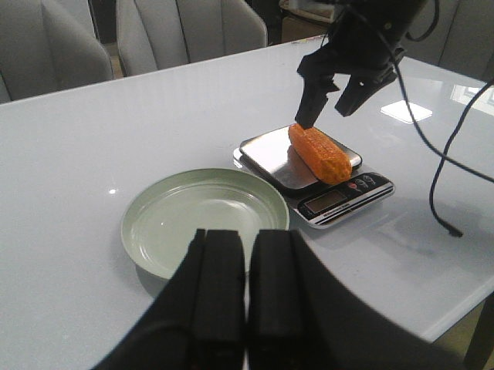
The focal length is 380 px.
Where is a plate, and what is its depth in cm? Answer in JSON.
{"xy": [208, 198], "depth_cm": 51.2}
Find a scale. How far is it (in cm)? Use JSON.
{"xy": [268, 156], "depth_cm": 54.2}
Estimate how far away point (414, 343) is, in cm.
6.3
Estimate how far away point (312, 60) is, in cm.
38.7
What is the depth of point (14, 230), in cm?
47.7
